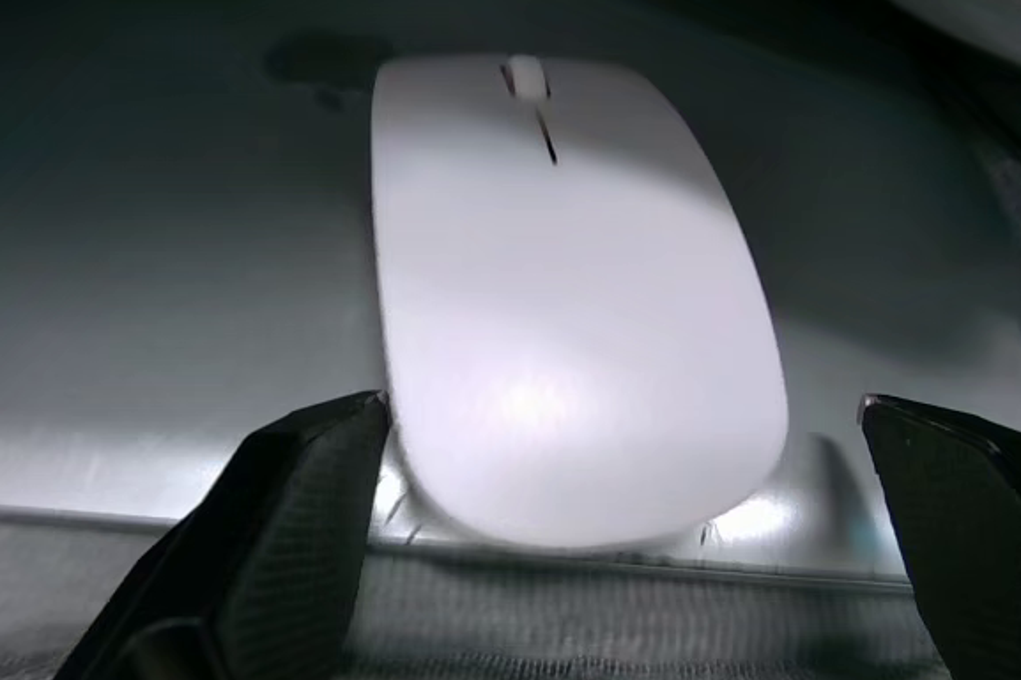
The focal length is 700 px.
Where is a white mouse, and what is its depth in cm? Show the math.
Position in the image: (565, 310)
Endpoints: (380, 316), (757, 277)
Size in the image = sqrt((757 - 380)**2 + (316 - 277)**2) = 379 px
Real size ~ 5.9 cm
Distance = focal length * real size / size in the image = 700 * 5.9 / 379 = 10.9 cm
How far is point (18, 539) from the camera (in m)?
0.086
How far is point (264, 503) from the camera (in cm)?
6.7
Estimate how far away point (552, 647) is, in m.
0.096
